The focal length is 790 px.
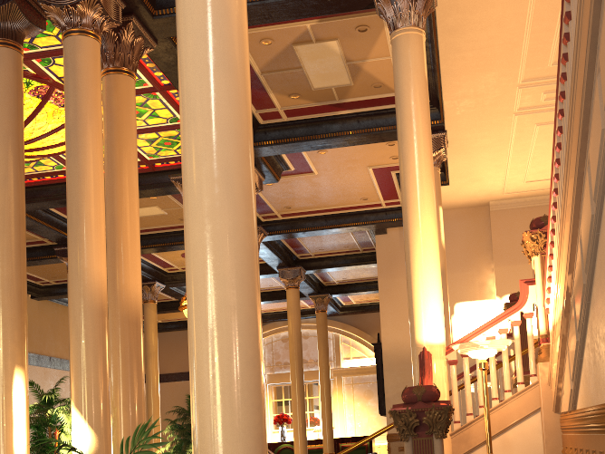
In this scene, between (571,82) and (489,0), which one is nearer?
(571,82)

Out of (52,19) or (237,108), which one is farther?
(52,19)

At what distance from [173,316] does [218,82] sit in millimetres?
25624

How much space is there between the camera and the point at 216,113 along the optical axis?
3.92 m

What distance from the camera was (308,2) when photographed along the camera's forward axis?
896cm

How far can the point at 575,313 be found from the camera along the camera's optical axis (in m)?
5.80

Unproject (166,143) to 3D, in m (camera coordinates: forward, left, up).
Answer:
(13.28, 2.18, 1.28)

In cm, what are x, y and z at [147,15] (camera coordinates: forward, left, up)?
(911, 167, 220)

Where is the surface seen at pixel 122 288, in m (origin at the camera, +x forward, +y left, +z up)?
(8.43, 1.87, -0.66)

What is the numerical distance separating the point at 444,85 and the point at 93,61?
18.2 ft

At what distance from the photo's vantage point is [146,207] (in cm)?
1642

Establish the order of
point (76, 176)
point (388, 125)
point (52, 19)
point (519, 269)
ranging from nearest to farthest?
point (76, 176)
point (52, 19)
point (388, 125)
point (519, 269)

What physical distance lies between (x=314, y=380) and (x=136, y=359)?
21.1 m

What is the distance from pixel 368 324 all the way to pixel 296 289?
8832 mm

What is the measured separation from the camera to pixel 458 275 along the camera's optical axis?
17.6 meters

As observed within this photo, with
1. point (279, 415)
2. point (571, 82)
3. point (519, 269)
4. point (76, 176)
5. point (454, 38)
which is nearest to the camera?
point (571, 82)

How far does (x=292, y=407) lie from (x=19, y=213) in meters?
13.1

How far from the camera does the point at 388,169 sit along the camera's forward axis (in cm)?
1501

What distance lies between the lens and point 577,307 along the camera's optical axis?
18.5ft

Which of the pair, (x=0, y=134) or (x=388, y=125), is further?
(x=388, y=125)

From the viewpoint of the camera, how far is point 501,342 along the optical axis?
6.68 metres

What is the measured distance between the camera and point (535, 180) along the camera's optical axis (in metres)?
16.4

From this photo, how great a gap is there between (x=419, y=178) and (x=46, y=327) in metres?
18.1
